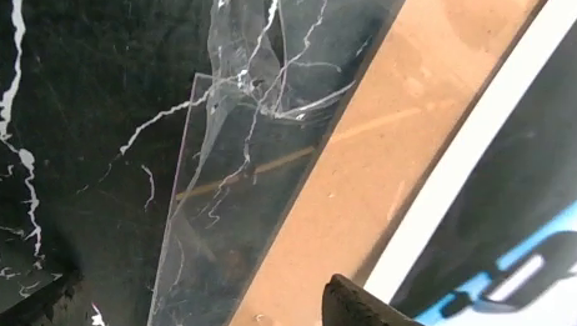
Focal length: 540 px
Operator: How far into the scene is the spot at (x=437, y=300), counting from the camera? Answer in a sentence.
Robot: Seen from the camera, the spot at (x=437, y=300) lies at a depth of 283mm.
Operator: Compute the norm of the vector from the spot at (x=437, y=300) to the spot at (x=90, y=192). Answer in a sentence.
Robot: A string stretched from the spot at (x=437, y=300) to the spot at (x=90, y=192) would measure 214mm.
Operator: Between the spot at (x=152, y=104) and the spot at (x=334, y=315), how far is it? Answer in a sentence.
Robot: The vector from the spot at (x=334, y=315) to the spot at (x=152, y=104) has a length of 67mm.
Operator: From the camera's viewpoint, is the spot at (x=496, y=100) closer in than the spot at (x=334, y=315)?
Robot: No.
